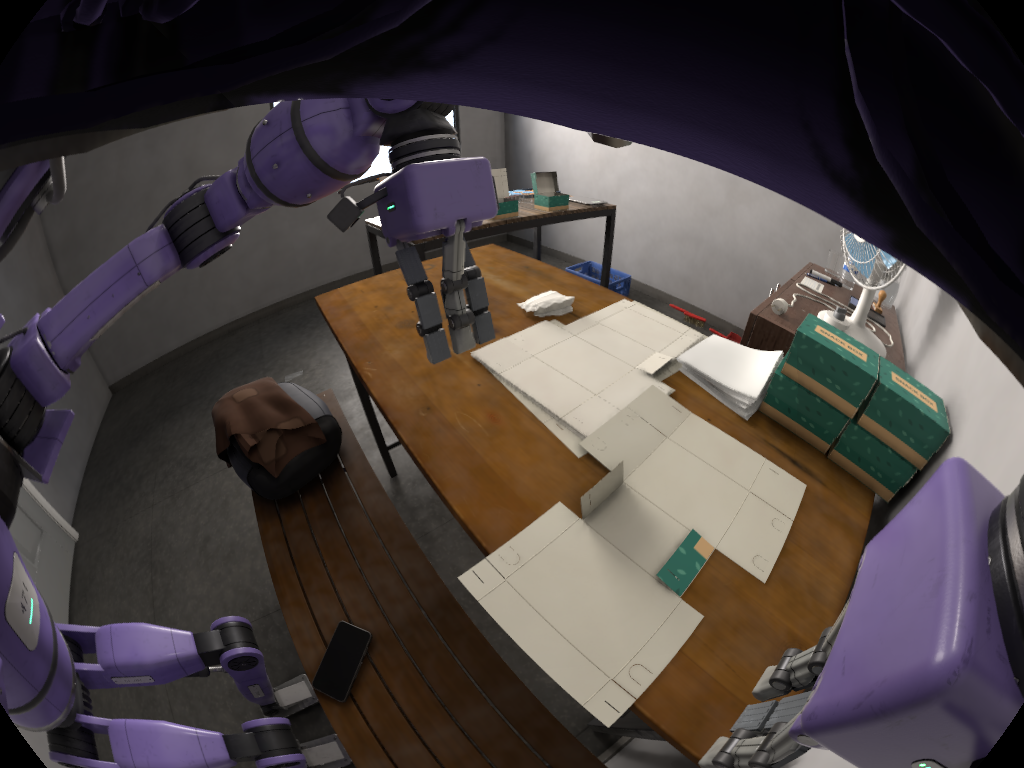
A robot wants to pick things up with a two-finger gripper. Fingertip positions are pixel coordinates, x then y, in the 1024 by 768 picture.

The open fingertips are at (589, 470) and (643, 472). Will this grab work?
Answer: No

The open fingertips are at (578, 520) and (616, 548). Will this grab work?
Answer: No

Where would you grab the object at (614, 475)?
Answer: [[580, 494], [618, 497]]

